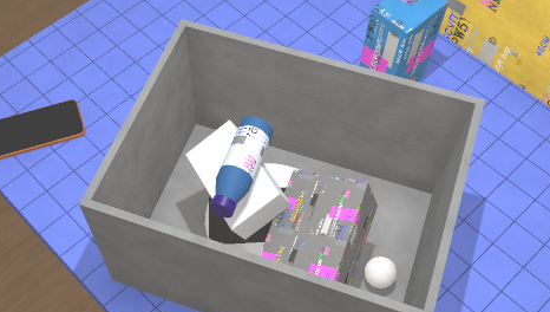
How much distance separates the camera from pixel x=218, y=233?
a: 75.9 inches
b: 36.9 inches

b

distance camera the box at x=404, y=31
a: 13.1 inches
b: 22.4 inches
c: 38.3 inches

c

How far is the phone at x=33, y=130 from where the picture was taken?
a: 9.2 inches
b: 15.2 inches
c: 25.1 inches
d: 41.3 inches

d

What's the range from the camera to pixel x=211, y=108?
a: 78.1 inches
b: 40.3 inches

b

